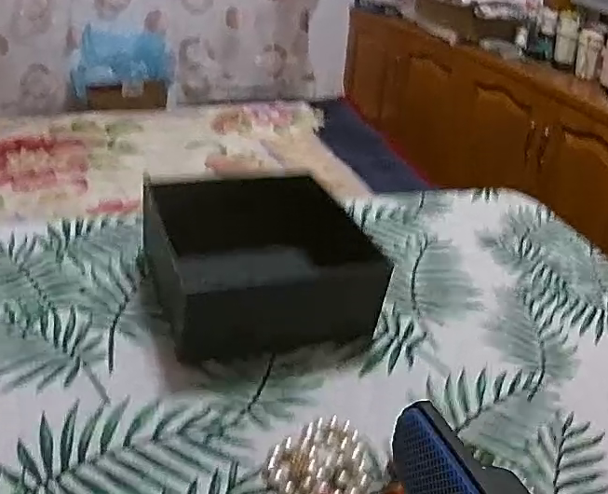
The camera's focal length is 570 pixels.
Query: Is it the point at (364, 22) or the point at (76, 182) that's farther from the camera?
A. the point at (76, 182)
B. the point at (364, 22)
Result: B.
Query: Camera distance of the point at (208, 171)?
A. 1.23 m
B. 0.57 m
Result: A.
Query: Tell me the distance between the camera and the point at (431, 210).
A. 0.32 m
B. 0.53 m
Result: B.
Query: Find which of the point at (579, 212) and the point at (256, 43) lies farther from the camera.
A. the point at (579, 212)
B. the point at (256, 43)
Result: B.
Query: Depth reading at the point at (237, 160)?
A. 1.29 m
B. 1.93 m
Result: A.
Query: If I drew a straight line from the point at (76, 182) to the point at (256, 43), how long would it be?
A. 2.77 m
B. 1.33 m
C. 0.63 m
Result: B.
